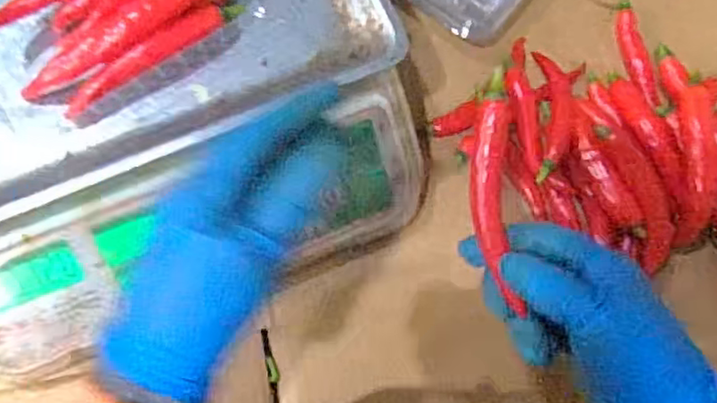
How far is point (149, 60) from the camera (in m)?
0.361
